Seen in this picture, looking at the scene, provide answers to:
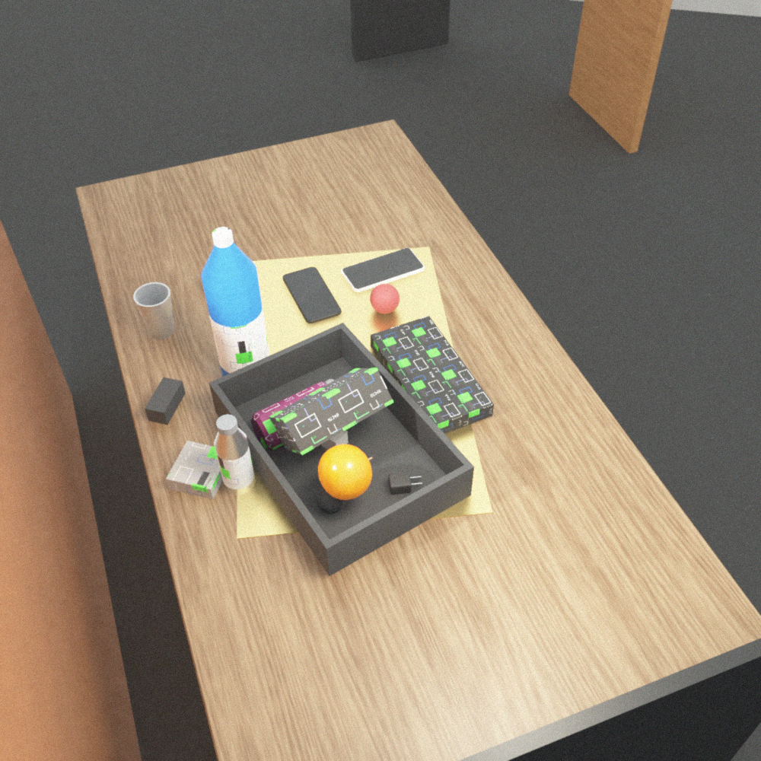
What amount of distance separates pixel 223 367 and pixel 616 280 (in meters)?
1.566

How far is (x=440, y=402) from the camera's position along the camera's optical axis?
147.1 cm

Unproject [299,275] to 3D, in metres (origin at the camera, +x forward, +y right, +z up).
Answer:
(1.732, -0.160, 0.208)

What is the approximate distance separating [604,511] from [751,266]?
167.9 centimetres

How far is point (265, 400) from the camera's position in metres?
1.517

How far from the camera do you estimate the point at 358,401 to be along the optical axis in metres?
1.348

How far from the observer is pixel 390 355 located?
1.545 m

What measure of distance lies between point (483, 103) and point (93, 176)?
58.65 inches

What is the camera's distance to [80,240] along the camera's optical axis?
2853mm

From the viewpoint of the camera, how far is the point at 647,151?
10.370 feet

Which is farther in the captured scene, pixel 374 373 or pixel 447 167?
pixel 447 167

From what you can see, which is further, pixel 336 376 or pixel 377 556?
pixel 336 376

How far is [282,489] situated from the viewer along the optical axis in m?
1.312

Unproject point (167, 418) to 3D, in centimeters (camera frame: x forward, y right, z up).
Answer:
(148.1, -36.0, -6.4)

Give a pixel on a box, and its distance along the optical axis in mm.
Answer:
(195,471), 1387 mm

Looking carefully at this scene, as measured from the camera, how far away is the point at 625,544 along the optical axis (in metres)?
1.320

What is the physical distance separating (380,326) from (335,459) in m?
0.427

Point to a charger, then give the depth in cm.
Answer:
(402, 482), 136.7 cm

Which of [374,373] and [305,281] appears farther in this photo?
[305,281]
